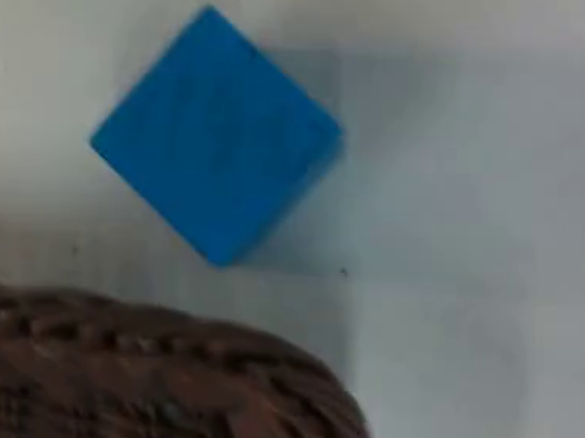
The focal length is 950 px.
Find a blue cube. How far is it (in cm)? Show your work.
Pixel: (214, 137)
Edges: (146, 74), (288, 206)
Size in pixels = sqrt((288 - 146)^2 + (206 - 74)^2) = 194 px
Actual size: about 5.2 cm
Depth = focal length * actual size / size in pixels = 950 * 5.2 / 194 = 25.5 cm
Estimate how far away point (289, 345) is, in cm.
23.6
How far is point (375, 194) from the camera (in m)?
0.290
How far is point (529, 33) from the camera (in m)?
0.279
